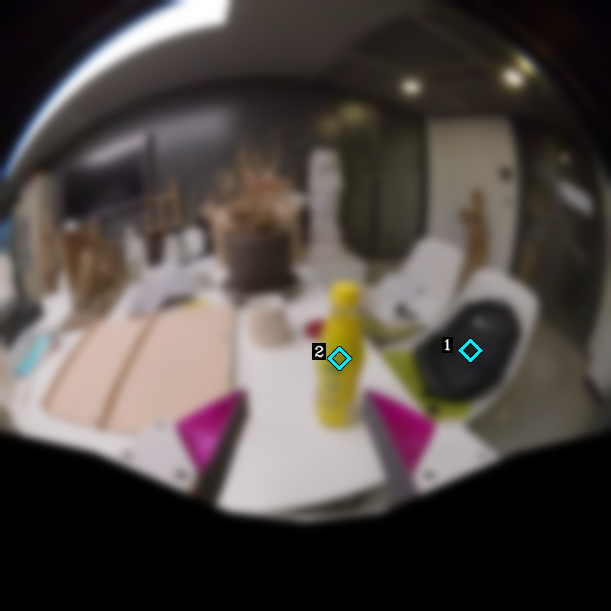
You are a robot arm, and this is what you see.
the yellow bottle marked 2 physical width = 5.7 cm
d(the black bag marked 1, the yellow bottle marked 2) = 67.1 cm
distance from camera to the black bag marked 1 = 67.3 cm
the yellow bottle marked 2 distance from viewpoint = 27.5 cm
